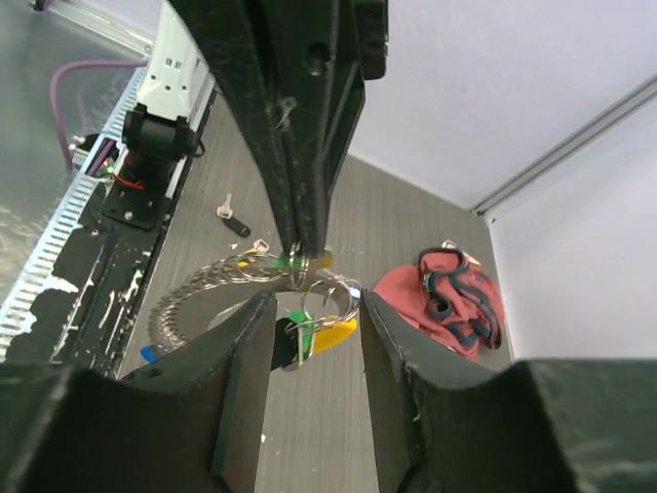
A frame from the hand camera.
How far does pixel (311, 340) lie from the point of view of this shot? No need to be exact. 7 in
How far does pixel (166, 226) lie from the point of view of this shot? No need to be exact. 23 in
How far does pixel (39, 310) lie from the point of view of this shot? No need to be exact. 18 in
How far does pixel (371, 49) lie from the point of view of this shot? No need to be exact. 6 in
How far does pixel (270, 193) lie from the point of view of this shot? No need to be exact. 6 in
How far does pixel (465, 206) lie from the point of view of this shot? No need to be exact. 42 in
